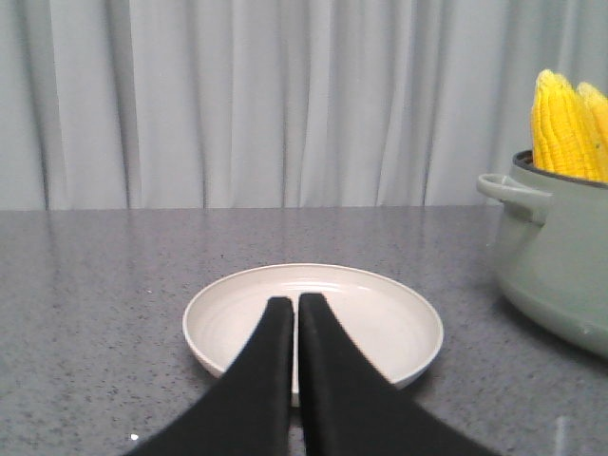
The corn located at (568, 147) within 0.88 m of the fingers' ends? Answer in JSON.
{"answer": true}
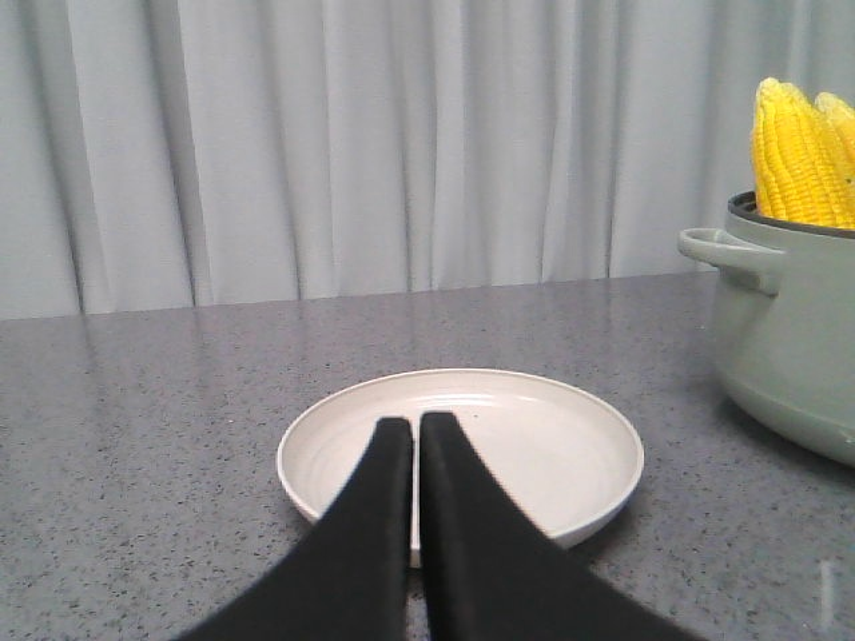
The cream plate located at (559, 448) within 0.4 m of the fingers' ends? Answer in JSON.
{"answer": true}
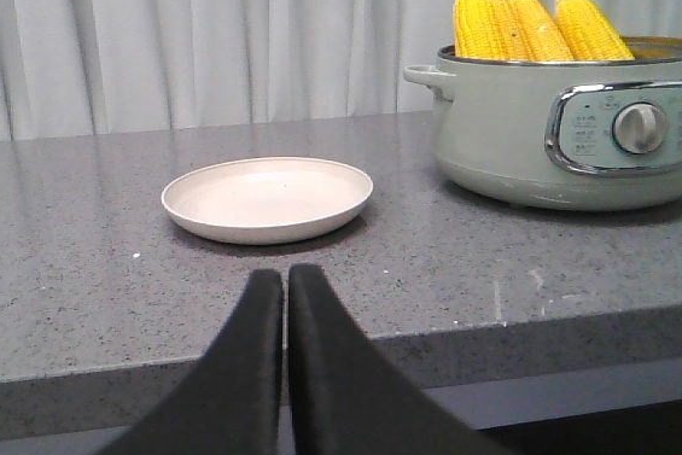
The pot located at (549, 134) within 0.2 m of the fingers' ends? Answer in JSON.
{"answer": false}
